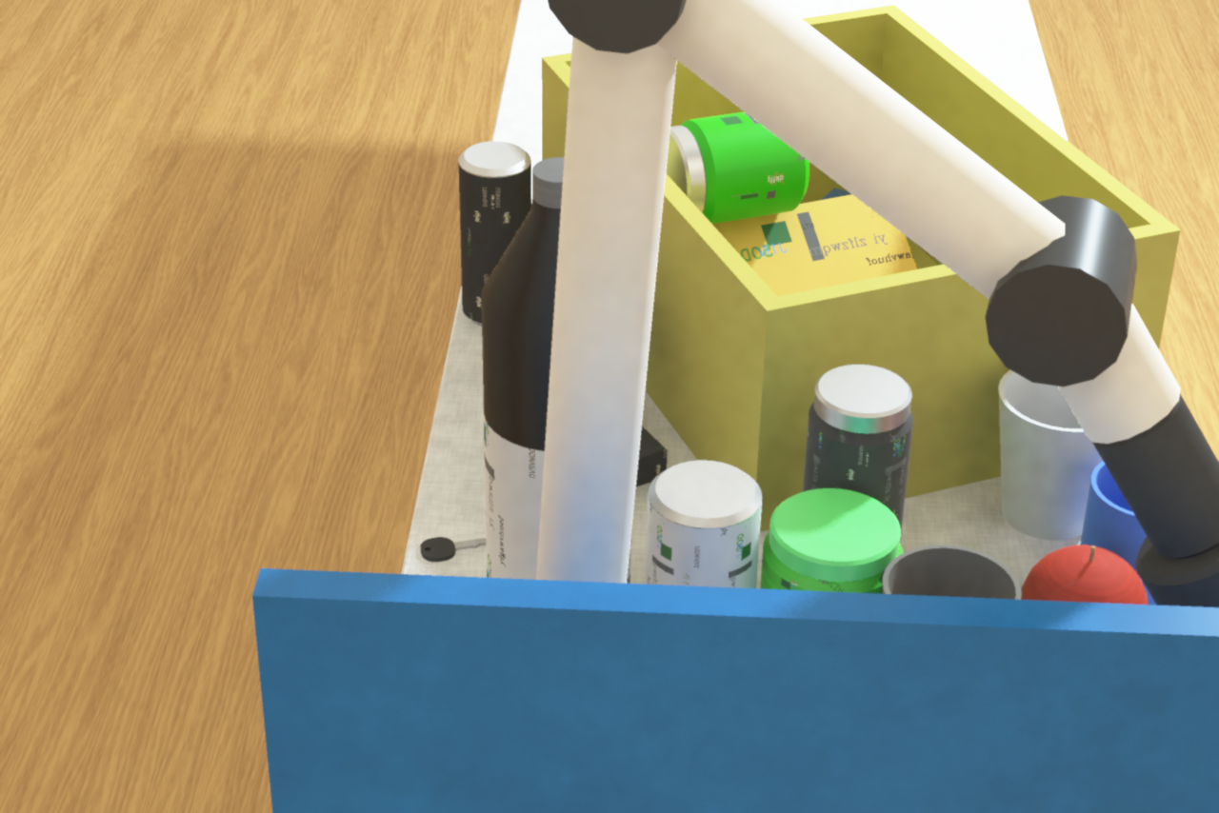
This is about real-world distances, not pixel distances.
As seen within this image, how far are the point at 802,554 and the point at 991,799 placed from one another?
27.9 cm

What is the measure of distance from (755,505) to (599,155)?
33.6cm

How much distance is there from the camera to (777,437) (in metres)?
1.404

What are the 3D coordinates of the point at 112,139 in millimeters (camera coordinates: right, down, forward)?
(-765, -411, 3378)

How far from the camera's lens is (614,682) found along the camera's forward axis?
0.977m

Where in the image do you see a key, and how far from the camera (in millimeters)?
(446, 547), 1417 millimeters

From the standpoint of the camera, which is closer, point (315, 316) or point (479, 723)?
point (479, 723)

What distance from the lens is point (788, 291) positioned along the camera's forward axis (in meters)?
1.566

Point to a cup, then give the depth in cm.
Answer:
(1043, 460), 139.7 cm

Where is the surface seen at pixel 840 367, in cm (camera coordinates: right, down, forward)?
(14.0, -2.3, 133.4)

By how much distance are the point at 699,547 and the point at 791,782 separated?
0.267m

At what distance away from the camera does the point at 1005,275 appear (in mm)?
971

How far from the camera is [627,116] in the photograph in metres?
0.973

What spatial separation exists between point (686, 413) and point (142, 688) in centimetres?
100.2

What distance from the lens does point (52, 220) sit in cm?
315.8

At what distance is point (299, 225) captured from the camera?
10.358 feet

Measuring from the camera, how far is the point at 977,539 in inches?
56.63

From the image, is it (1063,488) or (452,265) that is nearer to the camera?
(1063,488)
